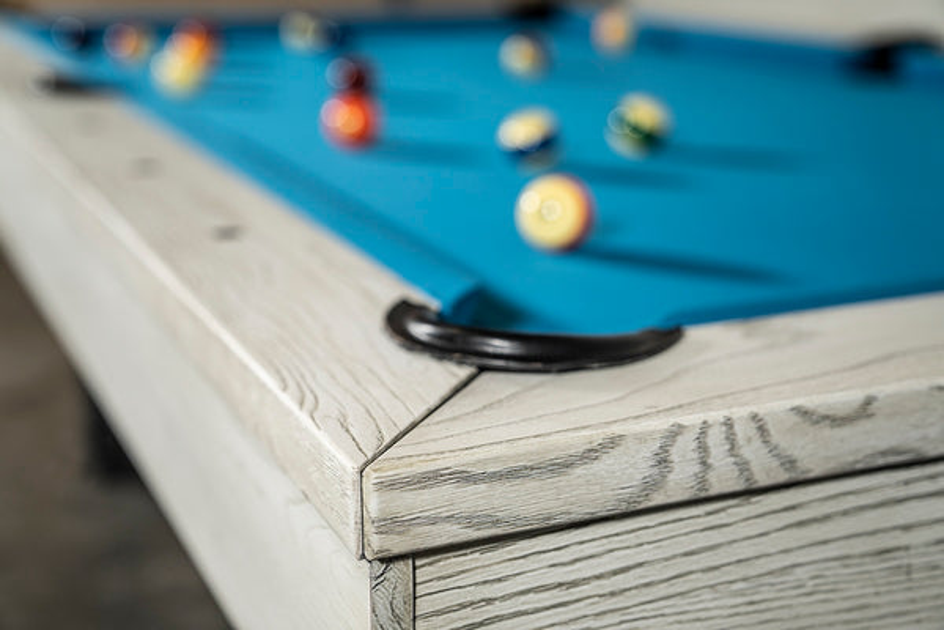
**Which is the closer of the two, the billiard ball at (554, 213) or the red ball at (350, 120)?**
Should be the billiard ball.

